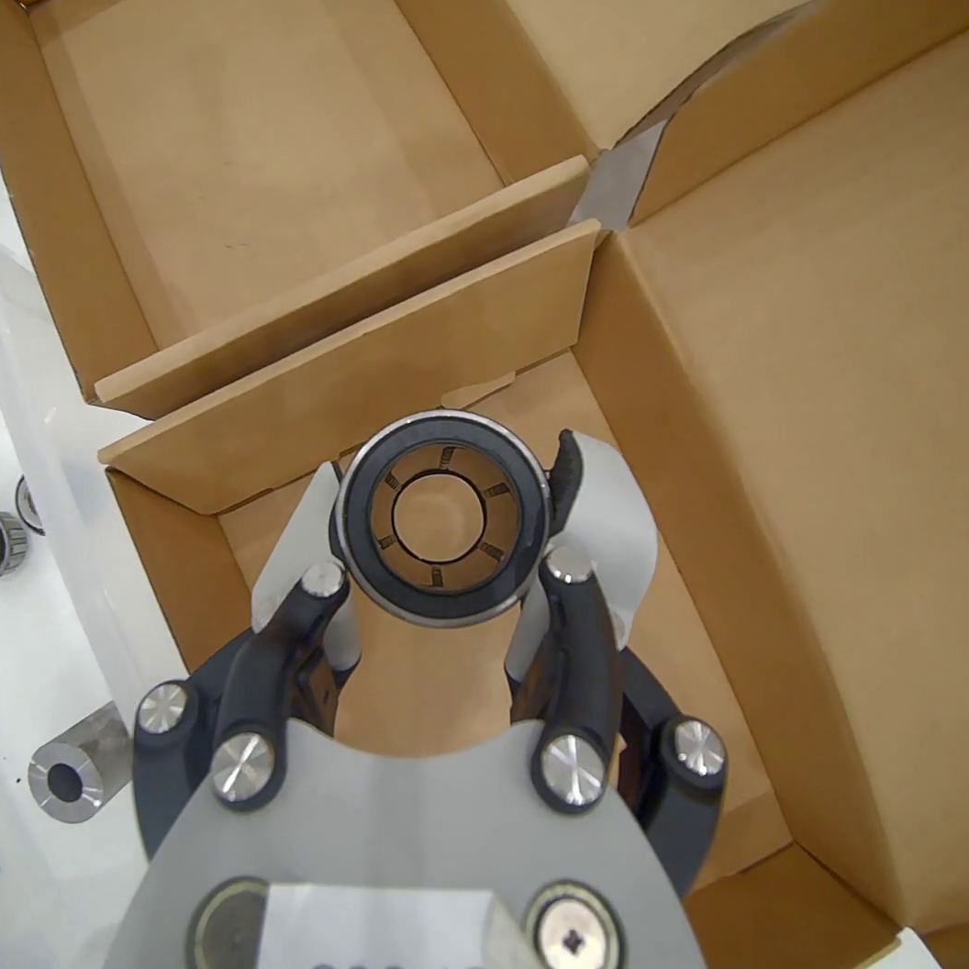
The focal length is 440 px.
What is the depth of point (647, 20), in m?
0.150
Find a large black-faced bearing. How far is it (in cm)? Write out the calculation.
Pixel: (464, 586)
Edge pixels: (408, 619), (476, 415)
Size in the image = √((476 - 408)² + (619 - 415)²) = 215 px
Actual size ≈ 5.3 cm
Distance = focal length · actual size / size in the image = 440 · 5.3 / 215 = 10.8 cm
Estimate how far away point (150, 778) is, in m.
0.064
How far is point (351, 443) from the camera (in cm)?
21.0
